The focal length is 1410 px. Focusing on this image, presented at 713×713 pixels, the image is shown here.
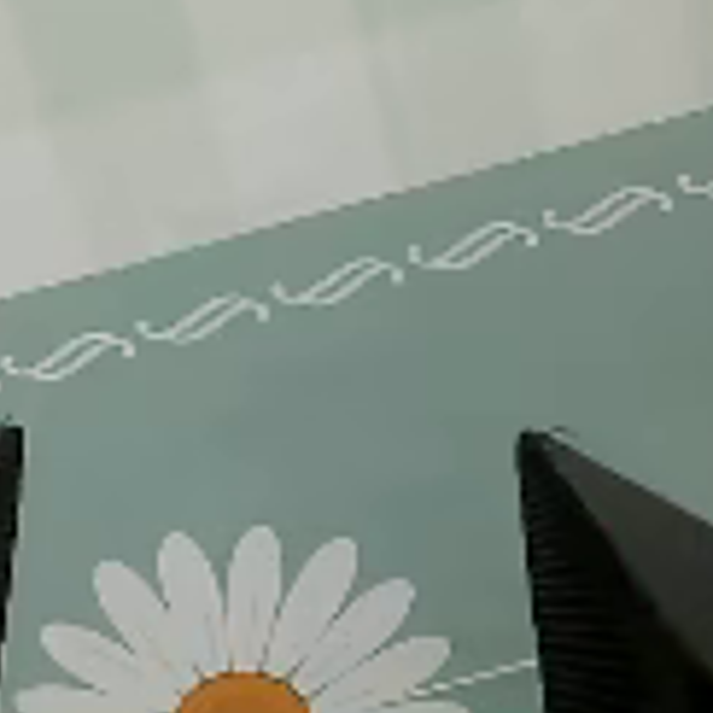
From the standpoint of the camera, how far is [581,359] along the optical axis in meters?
0.358

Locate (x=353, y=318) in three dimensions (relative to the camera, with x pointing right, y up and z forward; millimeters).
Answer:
(-1, 9, 349)

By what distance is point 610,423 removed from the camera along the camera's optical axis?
363 mm

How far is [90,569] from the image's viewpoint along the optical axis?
362 millimetres

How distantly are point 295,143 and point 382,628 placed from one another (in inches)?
5.11

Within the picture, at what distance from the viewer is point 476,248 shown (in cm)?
34.7

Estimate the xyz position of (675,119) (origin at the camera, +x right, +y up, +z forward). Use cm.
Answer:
(7.7, 5.8, 34.3)

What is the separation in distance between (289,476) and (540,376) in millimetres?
68

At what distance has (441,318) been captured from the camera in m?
0.351

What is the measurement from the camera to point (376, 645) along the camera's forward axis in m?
0.375

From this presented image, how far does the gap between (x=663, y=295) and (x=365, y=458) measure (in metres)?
0.085

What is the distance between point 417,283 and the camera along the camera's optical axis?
1.143 feet

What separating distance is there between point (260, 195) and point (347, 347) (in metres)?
0.044

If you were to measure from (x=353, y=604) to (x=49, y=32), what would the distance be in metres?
0.165

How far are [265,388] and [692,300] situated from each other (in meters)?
0.109

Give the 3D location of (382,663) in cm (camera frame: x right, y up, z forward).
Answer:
(0.7, -8.1, 37.6)

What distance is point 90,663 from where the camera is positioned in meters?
0.369

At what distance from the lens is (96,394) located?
1.145 ft
